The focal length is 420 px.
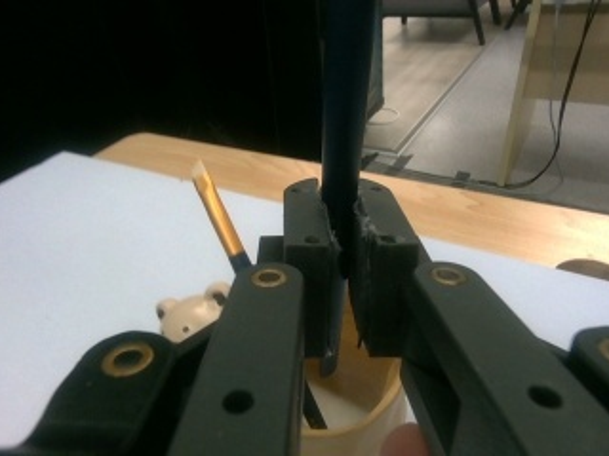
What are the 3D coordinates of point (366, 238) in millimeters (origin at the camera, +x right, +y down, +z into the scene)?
(13, 2, 86)

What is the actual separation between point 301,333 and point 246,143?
1.448 meters

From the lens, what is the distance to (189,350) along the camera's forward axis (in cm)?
6.8

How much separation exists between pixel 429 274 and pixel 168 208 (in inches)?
13.01

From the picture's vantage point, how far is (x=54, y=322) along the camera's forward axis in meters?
0.277

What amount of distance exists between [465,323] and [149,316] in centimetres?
24.7

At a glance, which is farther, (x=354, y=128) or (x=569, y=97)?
(x=569, y=97)

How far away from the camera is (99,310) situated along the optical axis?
28.0 cm

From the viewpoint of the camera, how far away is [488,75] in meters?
2.418

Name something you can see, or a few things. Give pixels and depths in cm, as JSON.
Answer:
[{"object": "dark pen", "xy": [347, 114], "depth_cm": 8.7}]

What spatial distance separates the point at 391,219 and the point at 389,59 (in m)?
3.051

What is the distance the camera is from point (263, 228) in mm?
332

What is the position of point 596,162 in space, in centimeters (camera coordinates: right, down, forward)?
(112.4, -25.3, 158.1)

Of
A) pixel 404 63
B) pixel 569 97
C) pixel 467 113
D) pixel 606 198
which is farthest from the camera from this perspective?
pixel 404 63

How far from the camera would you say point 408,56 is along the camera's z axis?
2879 mm

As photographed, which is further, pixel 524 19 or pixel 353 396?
pixel 524 19

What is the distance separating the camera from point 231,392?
5.1 centimetres

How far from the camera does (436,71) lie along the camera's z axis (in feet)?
8.394
